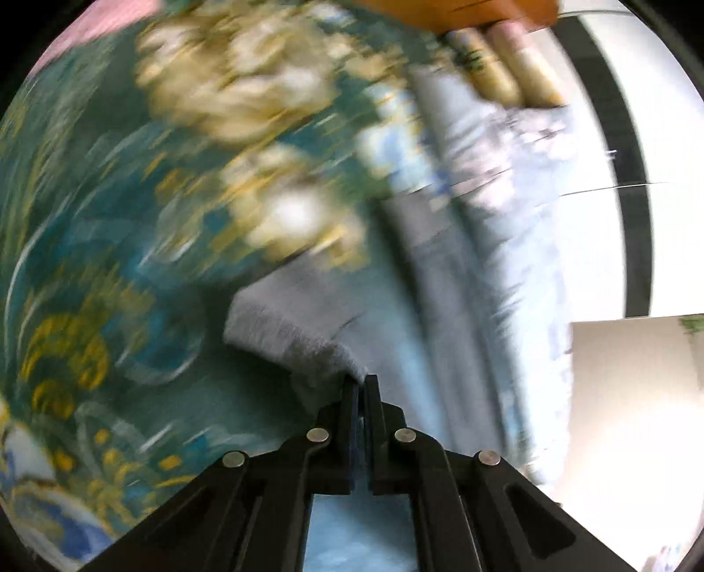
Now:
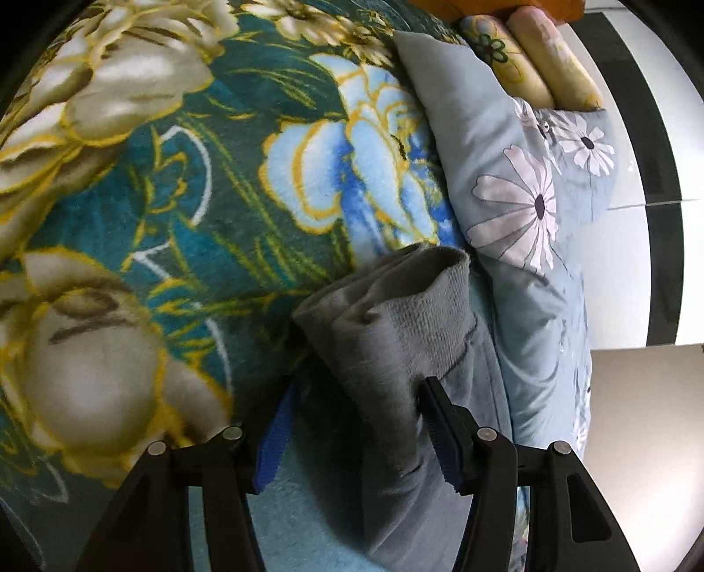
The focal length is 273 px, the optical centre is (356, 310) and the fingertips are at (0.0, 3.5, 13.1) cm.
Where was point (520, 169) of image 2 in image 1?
[481, 153]
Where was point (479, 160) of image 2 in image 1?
[455, 148]
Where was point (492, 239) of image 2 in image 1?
[460, 192]
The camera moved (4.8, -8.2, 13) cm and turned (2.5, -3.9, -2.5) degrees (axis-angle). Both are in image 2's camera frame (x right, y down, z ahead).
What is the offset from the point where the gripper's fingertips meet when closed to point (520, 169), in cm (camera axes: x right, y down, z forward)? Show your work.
Same point in image 1: (481, 153)
Lens distortion: too large to triangulate
Depth ≈ 18.6 cm
Right of the camera ≈ 14.6 cm
Down from the camera ≈ -12.6 cm
Offset = (right, down, depth) - fingertips = (14.6, -12.6, 18.6) - (0.0, 3.5, 13.1) = (14.6, -16.1, 5.5) cm
If I closed now, would that point be between the fingertips? no
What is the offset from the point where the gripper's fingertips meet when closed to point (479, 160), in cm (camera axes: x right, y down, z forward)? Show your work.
Same point in image 1: (455, 148)
Lens distortion: too large to triangulate
Depth ≈ 18.5 cm
Right of the camera ≈ 10.2 cm
Down from the camera ≈ -12.5 cm
Offset = (right, down, depth) - fingertips = (10.2, -12.5, 18.5) - (0.0, 3.5, 13.1) = (10.2, -16.0, 5.4) cm
If I closed now, would that point be between the fingertips? no
